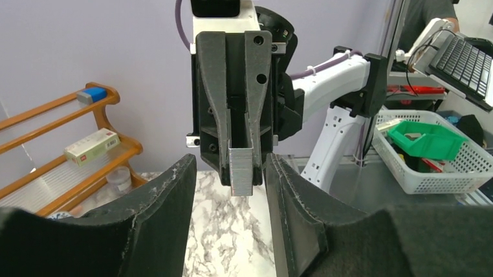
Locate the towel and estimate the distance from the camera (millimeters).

No towel in view, so I can't say.

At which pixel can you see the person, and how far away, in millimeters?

(431, 5), 1320 millimeters

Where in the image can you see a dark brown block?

I can't spot any dark brown block.

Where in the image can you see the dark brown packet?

I don't see the dark brown packet anywhere in the frame.

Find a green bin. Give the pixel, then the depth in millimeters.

(425, 140), 840 millimeters

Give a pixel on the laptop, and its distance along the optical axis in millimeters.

(470, 63), 667 millimeters

